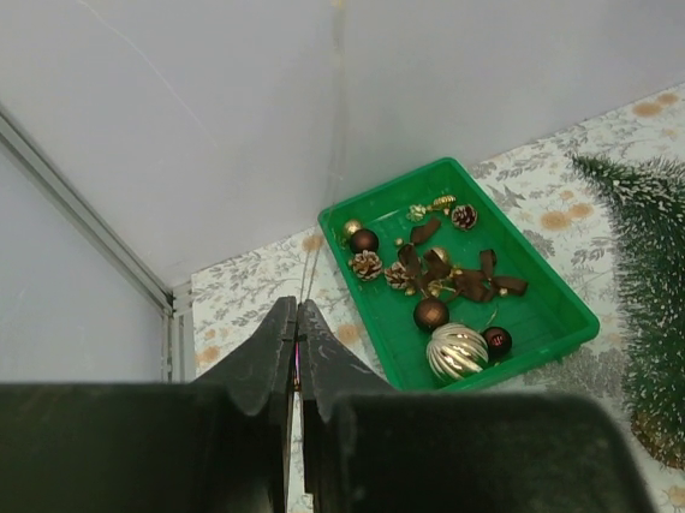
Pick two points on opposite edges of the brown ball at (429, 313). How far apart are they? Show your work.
Real span ≈ 4.7 cm
Edge pixels: (414, 322), (445, 305)
Apparent span = sqrt((445 - 414)^2 + (322 - 305)^2) = 35 px
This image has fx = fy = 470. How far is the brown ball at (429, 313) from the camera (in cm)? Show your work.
Depth = focal length * real span / apparent span = 470 * 4.7 / 35 = 63.1 cm
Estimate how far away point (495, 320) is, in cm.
62.9
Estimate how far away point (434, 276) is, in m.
0.673
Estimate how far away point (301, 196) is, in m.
0.803
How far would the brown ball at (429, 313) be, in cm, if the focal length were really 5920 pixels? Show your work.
Depth = focal length * real span / apparent span = 5920 * 4.7 / 35 = 795.0 cm
